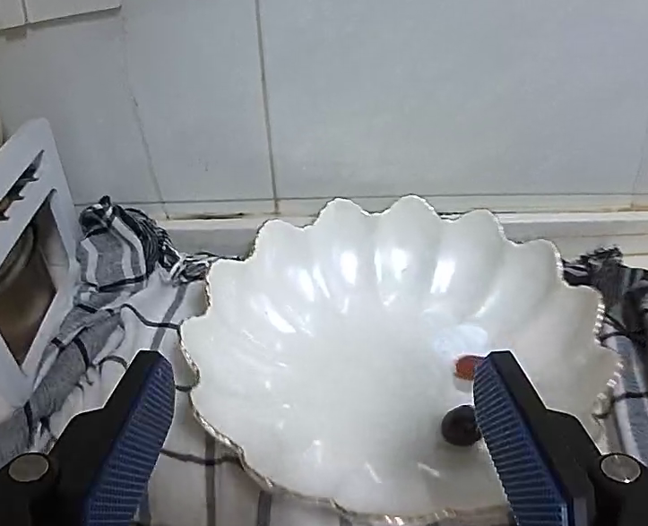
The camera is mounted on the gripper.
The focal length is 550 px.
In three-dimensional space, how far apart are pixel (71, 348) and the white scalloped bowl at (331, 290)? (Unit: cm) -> 21.2 centimeters.
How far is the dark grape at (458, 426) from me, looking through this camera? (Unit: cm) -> 33.1 centimeters.
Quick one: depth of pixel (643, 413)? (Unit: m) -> 0.340 meters.
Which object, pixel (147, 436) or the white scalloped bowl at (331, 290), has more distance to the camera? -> The white scalloped bowl at (331, 290).
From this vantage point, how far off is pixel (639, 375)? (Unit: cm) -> 37.0 centimeters.
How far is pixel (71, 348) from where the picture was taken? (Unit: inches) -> 15.4 inches.
